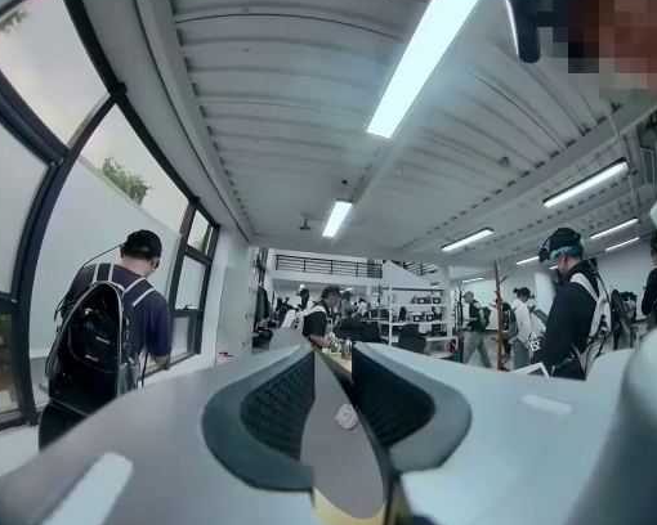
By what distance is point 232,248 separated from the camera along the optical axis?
3.165m

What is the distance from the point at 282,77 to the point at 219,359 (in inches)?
134.63

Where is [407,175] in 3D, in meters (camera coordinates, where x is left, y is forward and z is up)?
(-0.954, 2.099, 1.039)

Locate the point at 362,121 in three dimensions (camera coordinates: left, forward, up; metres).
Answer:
(-0.298, 1.435, 1.229)

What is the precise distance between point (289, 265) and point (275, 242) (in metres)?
0.739

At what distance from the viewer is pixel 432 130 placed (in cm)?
142.2

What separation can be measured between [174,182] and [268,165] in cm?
109.4

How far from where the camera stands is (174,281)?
1929mm

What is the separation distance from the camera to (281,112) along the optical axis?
1372 millimetres

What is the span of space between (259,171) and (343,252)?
2.623 meters

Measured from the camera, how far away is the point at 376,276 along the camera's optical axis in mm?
4839

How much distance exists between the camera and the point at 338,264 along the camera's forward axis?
4.799m

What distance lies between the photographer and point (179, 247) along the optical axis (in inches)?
78.45

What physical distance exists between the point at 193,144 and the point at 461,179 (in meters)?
3.023

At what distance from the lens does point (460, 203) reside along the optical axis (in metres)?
2.545

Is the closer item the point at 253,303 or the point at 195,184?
the point at 195,184

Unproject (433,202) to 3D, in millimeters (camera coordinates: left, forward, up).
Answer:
(-1574, 2610, 885)

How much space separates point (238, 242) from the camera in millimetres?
3463

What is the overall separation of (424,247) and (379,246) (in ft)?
3.317

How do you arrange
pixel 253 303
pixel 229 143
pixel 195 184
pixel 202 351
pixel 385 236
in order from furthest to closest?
pixel 385 236, pixel 253 303, pixel 202 351, pixel 195 184, pixel 229 143

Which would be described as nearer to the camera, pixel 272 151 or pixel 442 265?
pixel 272 151

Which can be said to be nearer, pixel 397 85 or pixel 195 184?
pixel 397 85

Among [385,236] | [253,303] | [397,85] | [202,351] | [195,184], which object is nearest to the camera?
[397,85]
